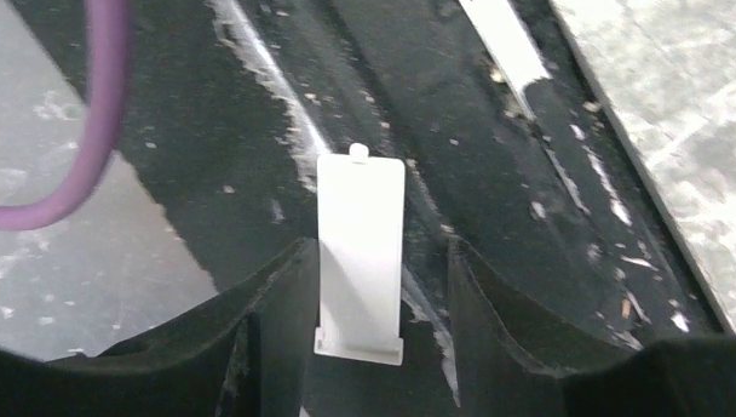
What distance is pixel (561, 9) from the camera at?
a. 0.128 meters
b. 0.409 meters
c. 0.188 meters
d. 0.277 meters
a
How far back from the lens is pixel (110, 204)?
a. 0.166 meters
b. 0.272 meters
a
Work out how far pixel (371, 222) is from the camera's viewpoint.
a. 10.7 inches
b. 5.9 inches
b
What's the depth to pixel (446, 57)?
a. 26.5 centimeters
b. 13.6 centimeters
b
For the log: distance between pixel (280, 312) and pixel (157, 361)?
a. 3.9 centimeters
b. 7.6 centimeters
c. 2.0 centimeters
a
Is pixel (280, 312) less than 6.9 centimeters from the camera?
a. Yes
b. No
b
